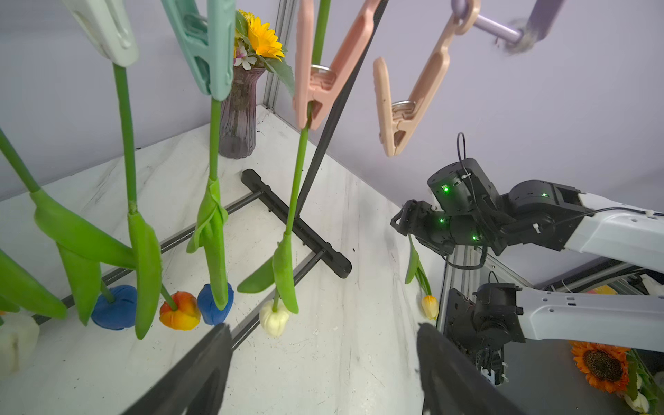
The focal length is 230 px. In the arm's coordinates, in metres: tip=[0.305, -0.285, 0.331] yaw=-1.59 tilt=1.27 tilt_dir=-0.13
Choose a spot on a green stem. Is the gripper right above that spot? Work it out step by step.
Green stem: at (125, 141)
Where the gripper would land: below the picture
Gap right in the picture ≈ -0.120 m
Gap up in the picture ≈ 0.087 m
Picture right, in the arm's axes = (cos(yaw), sin(yaw)) = (cos(-1.59), sin(-1.59)) = (-0.019, -1.000)
Picture up, in the arm's axes = (-sin(yaw), cos(yaw)) = (1.000, -0.019)
Move = gap right × picture right + gap up × picture up = -0.120 × (-0.019, -1.000) + 0.087 × (1.000, -0.019) = (0.089, 0.118) m
New position = tip + move = (0.305, -0.285) + (0.089, 0.118) = (0.394, -0.167) m
Length of the move = √(0.089² + 0.118²) = 0.148 m
Lined up (within 0.02 m)? 0.148 ≥ 0.02, so no
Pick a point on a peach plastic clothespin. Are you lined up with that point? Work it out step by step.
Peach plastic clothespin: at (397, 128)
Where the gripper would land: below the picture
Gap right in the picture ≈ 0.021 m
Gap up in the picture ≈ 0.082 m
Picture right, in the arm's axes = (cos(yaw), sin(yaw)) = (cos(-1.59), sin(-1.59)) = (-0.019, -1.000)
Picture up, in the arm's axes = (-sin(yaw), cos(yaw)) = (1.000, -0.019)
Move = gap right × picture right + gap up × picture up = 0.021 × (-0.019, -1.000) + 0.082 × (1.000, -0.019) = (0.082, -0.023) m
New position = tip + move = (0.305, -0.285) + (0.082, -0.023) = (0.387, -0.308) m
Length of the move = √(0.082² + (-0.023)²) = 0.085 m
Lined up (within 0.02 m)? 0.085 ≥ 0.02, so no
